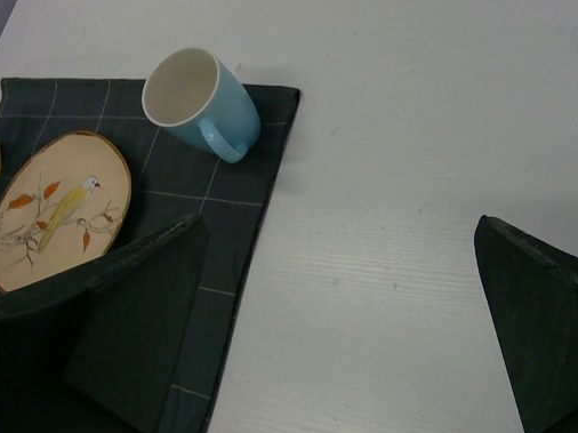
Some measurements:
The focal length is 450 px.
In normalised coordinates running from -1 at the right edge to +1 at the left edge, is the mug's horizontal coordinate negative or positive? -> positive
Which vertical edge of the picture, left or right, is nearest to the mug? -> left
